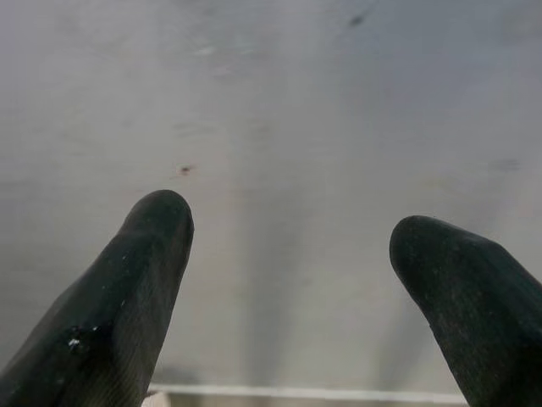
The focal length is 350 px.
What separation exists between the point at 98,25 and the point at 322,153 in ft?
0.895

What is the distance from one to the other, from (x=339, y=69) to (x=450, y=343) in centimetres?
33.6

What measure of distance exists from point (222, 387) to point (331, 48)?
0.763m

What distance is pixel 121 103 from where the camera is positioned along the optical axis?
1.280ft

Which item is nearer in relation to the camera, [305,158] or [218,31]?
[218,31]

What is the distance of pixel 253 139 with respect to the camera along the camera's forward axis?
1.353 feet

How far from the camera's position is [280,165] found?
0.433m

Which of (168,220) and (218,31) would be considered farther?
(218,31)

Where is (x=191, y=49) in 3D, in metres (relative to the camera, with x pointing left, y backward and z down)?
(0.084, -0.355, -0.157)

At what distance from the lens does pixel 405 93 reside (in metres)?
0.378

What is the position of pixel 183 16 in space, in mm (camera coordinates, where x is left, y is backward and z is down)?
(89, -337, -182)

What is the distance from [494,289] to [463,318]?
0.033 feet

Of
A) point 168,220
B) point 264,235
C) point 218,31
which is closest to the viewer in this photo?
point 168,220

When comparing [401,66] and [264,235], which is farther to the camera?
[264,235]

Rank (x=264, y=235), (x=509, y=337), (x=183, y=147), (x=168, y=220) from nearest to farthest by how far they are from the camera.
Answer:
(x=509, y=337) → (x=168, y=220) → (x=183, y=147) → (x=264, y=235)

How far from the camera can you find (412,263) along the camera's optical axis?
0.094 m

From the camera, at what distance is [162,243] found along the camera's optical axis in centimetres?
7.8

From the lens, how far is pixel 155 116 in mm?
398

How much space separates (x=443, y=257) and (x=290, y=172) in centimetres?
36.1

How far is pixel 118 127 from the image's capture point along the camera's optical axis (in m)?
0.407

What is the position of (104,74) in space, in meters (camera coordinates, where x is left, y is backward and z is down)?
(0.182, -0.371, -0.138)

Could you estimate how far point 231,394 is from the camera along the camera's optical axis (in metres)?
0.807
